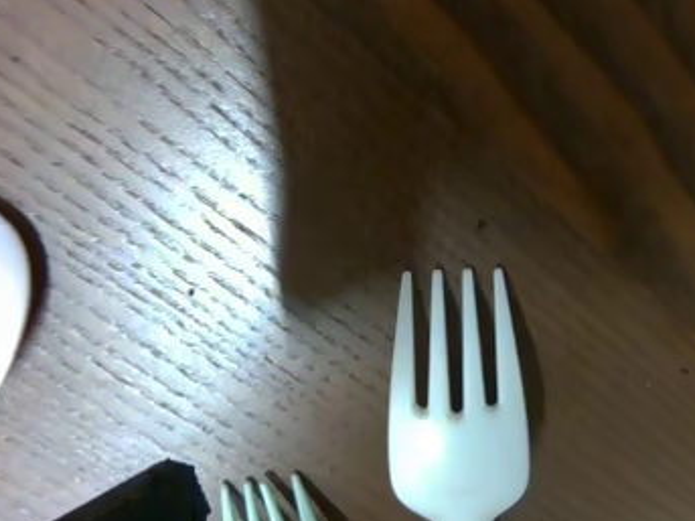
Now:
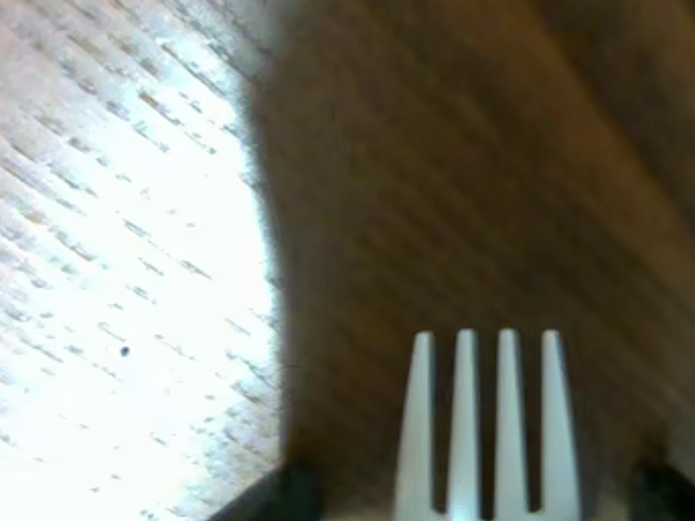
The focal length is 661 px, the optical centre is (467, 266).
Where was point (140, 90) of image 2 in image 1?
[211, 101]
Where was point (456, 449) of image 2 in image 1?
[434, 359]
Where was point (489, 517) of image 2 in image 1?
[459, 410]
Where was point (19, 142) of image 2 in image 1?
[127, 139]
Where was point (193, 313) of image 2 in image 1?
[242, 261]
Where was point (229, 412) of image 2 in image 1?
[267, 339]
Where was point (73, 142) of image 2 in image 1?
[163, 138]
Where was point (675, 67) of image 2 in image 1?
[571, 80]
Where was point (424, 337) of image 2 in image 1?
[406, 278]
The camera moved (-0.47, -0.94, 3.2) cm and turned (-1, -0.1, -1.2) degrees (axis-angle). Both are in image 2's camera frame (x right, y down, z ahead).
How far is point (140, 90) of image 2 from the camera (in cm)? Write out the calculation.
In image 1: (211, 101)
Lens distortion: small
Corrected for the turn = (211, 101) rotated by (1, 0.1, 1.2) degrees = (215, 83)
Disparity in x = 215 - 140 = 75 px
Pixels from centre = 215 - 467 = -252 px
Depth = (focal length × move right - pixels from centre × move ahead) / disparity = (661 × (-0.47) - (-252) × 3.2) / 75 = (-310.67 - (-806.4)) / 75 = 495.73 / 75 = 6.6 cm
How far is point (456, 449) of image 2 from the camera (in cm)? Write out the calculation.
In image 1: (434, 359)
Lens distortion: small
Corrected for the turn = (434, 359) rotated by (1, 0.1, 1.2) degrees = (433, 347)
Disparity in y = 347 - 449 = -102 px
Pixels from centre = 347 - 266 = 81 px
Depth = (focal length × move down - pixels from centre × move ahead) / disparity = (661 × (-0.94) - 81 × 3.2) / (-102) = (-621.34 - 259.2) / (-102) = -880.54 / (-102) = 8.6 cm
